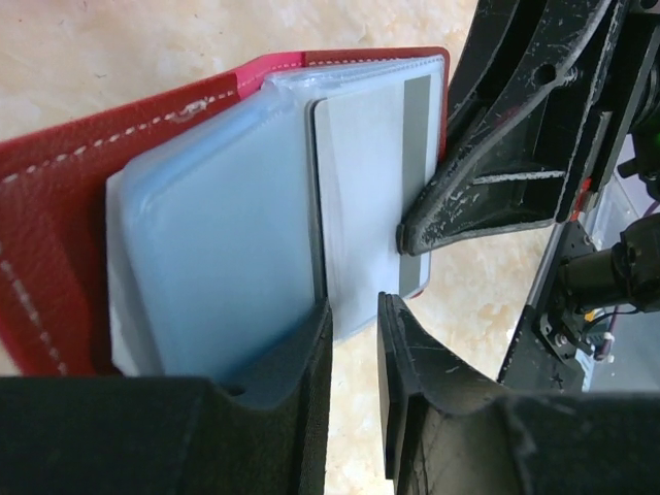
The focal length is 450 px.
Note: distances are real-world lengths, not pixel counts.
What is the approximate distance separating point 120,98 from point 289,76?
0.183 meters

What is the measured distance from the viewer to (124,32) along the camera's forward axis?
0.875 ft

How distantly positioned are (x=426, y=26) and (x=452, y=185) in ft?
1.251

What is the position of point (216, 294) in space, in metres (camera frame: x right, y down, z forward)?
(-0.024, 0.010, 0.098)

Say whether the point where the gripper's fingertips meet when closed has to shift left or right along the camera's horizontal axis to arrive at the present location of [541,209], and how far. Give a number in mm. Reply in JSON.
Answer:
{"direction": "right", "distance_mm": 83}

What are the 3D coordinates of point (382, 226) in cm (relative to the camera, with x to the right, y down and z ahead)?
(1.8, -0.7, 15.2)

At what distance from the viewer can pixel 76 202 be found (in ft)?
0.261

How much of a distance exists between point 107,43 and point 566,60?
0.241 meters

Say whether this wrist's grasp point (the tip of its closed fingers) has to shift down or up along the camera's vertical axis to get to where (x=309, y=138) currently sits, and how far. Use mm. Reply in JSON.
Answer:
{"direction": "up", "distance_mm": 47}

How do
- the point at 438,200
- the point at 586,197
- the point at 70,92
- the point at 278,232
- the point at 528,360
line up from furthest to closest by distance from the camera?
the point at 528,360, the point at 70,92, the point at 586,197, the point at 438,200, the point at 278,232

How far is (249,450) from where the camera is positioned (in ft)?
0.162

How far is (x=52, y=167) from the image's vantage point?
76 mm

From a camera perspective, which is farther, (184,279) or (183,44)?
(183,44)

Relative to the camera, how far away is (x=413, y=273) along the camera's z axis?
0.586ft

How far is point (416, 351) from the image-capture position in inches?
3.97

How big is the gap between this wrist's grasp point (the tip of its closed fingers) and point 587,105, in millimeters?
118

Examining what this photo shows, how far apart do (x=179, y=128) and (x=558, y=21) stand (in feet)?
0.469

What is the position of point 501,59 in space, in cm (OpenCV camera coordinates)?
(6.8, -7.5, 17.2)

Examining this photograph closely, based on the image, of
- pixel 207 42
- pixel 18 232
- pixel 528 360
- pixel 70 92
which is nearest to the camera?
pixel 18 232

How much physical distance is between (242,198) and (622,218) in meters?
0.744

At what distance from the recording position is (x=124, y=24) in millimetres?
268

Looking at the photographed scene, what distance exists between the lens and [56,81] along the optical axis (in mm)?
238

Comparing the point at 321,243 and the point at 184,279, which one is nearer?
the point at 184,279

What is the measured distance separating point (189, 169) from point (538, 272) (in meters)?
0.469

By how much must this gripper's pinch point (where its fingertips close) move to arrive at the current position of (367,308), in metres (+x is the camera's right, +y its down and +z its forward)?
(0.003, 0.003, 0.012)

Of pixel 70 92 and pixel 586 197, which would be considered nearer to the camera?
pixel 586 197

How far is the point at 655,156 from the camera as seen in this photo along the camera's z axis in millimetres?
249
